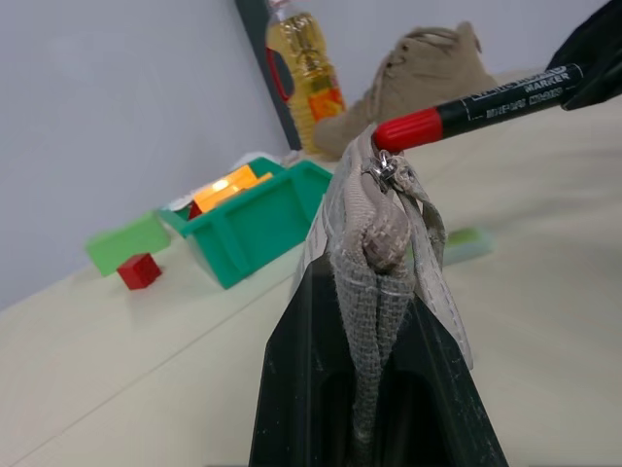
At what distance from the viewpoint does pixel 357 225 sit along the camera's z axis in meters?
0.069

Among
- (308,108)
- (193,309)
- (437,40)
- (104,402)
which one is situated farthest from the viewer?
(308,108)

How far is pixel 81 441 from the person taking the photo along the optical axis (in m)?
0.248

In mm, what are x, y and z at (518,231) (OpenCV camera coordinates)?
(148, -4, 272)

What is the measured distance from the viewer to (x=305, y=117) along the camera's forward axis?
0.651 m

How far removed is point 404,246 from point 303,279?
0.020 meters

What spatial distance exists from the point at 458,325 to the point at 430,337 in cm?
4.9

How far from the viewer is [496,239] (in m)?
0.273

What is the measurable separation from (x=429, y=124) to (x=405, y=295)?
0.504ft

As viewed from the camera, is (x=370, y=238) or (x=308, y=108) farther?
(x=308, y=108)

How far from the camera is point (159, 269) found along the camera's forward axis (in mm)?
477

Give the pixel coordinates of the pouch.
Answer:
[374, 253]

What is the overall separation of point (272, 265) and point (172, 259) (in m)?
0.179

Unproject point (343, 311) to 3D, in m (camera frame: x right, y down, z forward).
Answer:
(0.005, 0.012, 0.063)

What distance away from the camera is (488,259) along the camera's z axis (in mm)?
258

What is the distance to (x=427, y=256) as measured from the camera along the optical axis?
0.355 feet

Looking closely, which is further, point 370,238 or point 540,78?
point 540,78

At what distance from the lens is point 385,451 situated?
6.2 cm
